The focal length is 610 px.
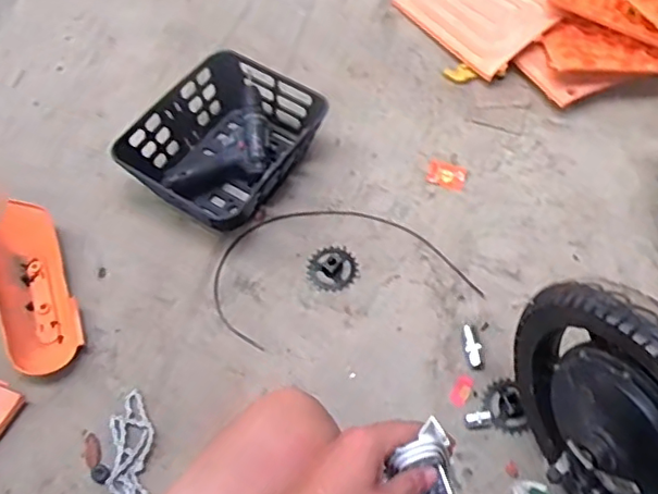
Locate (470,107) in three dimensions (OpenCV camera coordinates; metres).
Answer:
(0.294, -0.291, 1.258)

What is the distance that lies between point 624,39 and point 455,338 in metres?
0.783

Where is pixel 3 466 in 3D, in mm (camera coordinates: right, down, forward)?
(-467, 316, 916)

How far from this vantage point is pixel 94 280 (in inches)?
41.20

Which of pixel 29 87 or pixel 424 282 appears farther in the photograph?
pixel 29 87

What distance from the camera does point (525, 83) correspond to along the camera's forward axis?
127.6 cm

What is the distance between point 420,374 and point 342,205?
1.155 feet

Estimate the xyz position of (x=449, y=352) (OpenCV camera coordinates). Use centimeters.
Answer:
(19.8, 17.2, 99.3)

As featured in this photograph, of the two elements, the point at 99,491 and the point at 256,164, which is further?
the point at 256,164

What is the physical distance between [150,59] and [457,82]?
65.8 centimetres

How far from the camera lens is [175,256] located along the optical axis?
1078mm

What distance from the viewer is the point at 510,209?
1130mm

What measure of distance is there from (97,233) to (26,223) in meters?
0.110

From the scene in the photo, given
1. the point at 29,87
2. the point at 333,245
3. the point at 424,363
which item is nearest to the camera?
the point at 424,363

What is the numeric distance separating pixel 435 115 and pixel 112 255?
677 millimetres

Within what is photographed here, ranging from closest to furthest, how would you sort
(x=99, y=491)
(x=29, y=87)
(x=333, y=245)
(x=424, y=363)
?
(x=99, y=491) → (x=424, y=363) → (x=333, y=245) → (x=29, y=87)

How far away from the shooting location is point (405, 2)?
4.537ft

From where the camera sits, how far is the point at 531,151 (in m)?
1.207

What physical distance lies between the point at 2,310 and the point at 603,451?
3.007ft

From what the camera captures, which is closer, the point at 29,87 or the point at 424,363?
the point at 424,363

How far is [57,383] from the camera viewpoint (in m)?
0.973

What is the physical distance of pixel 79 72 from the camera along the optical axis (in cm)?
131.4

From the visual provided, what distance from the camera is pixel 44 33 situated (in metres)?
1.347
